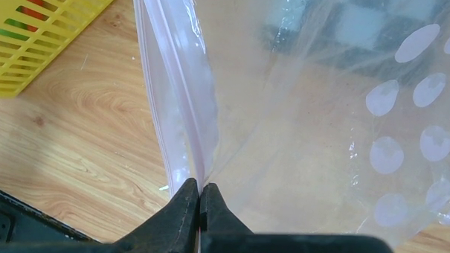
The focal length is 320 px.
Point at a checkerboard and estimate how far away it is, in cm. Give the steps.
Position in the image: (371, 6)
Edges: (265, 26), (423, 26)
Size in the image = 423 − 265 = 158 px
Actual size ≈ 14.7 cm
Depth = focal length × actual size ÷ size in the image = 320 × 14.7 ÷ 158 = 29.8 cm
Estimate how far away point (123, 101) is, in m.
0.400
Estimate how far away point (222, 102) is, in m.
0.367
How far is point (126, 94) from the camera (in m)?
0.399
